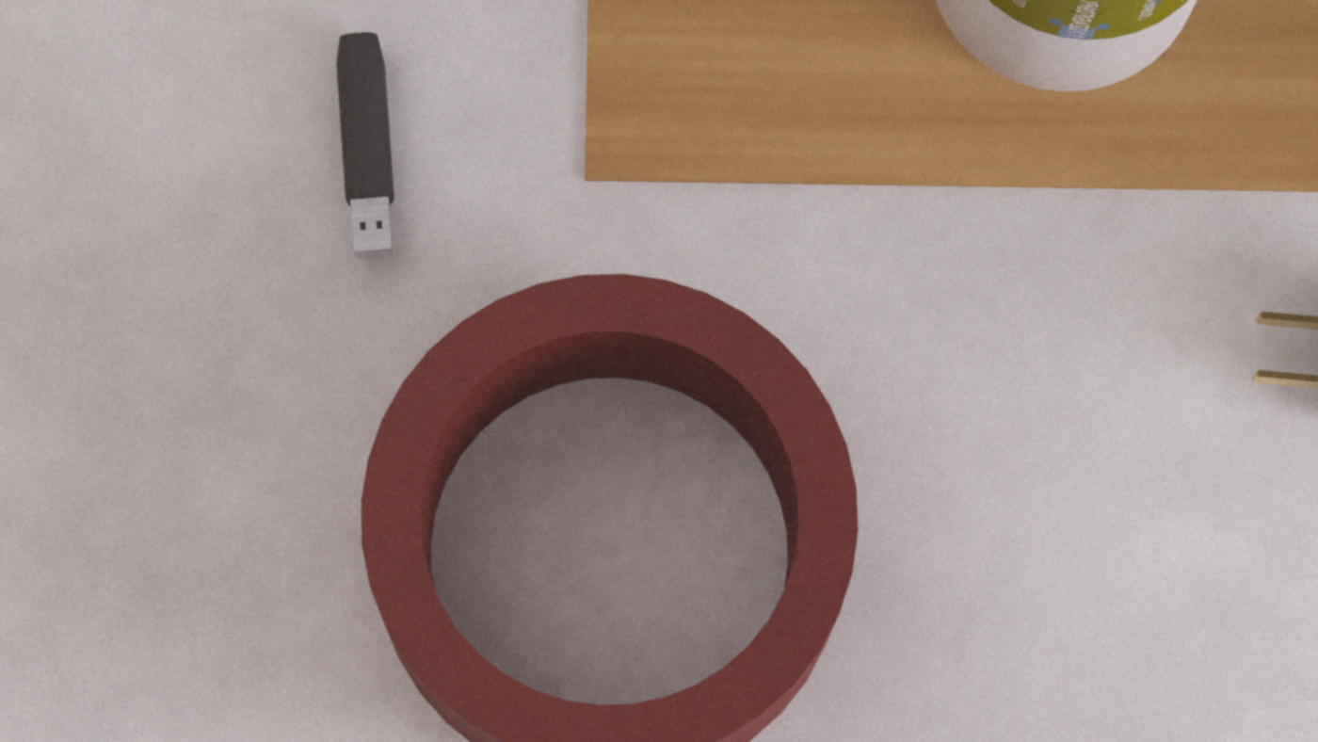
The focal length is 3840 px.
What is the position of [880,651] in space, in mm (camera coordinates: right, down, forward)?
(47, 59, 815)

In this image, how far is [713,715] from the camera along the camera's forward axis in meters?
0.76

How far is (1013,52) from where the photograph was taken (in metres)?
0.82

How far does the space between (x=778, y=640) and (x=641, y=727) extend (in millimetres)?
32

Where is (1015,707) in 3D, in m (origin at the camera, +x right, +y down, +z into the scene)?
(0.075, 0.071, 0.813)

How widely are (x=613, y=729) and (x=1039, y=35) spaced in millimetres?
171

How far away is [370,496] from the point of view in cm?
77.1

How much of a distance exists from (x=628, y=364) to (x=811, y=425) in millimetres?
53

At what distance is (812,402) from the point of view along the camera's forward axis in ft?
2.55

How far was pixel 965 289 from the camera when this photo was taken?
83.1 cm

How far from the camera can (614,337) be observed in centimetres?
78.4

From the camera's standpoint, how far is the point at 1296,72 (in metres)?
0.84

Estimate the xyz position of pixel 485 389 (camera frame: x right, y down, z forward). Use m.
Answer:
(-0.036, 0.004, 0.787)

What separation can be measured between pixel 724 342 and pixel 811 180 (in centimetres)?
6.9

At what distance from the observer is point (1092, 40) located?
2.624 ft

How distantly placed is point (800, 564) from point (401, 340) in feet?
0.36

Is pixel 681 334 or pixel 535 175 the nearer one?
pixel 681 334

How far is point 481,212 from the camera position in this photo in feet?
2.73

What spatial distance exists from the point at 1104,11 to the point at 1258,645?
0.14m
